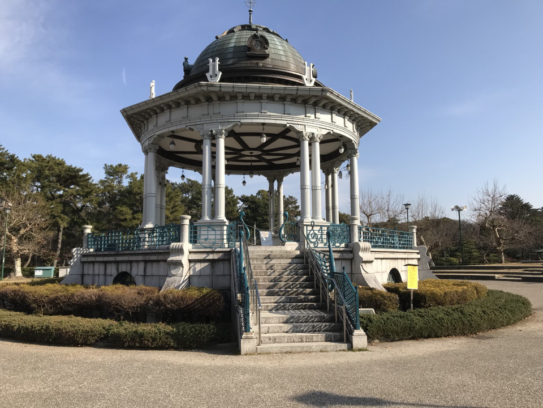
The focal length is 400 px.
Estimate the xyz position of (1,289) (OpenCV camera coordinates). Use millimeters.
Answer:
(-9390, 2979, 14070)

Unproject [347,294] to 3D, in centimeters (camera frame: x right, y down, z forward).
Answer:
(189, 228, 1015)

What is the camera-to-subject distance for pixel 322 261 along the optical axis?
39.9 feet

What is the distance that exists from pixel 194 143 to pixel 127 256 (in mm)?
8335

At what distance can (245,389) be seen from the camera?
6.27m

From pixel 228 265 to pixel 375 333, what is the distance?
5455 millimetres

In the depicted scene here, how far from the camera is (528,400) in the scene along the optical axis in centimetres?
563

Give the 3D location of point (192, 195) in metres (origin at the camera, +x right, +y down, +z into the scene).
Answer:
(-13.46, -1.39, 68.56)

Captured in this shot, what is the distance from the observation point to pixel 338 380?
6.62m

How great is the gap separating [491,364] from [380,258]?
8376mm

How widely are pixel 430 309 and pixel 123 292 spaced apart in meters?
8.85

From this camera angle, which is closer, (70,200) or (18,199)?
(18,199)

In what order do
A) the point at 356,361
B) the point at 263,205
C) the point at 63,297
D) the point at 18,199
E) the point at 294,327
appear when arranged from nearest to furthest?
the point at 356,361, the point at 294,327, the point at 63,297, the point at 18,199, the point at 263,205

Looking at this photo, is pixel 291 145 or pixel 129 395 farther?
pixel 291 145

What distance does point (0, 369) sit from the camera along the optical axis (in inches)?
296

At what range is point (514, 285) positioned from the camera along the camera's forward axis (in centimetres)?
2602

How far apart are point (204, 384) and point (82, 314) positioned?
291 inches

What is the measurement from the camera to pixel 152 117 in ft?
60.1

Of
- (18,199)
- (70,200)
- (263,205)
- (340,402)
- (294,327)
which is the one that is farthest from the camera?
(263,205)

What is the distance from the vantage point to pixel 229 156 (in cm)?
2511

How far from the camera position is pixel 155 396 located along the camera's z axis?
5922mm

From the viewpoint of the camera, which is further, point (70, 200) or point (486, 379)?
point (70, 200)

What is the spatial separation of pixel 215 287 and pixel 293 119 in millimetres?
7664
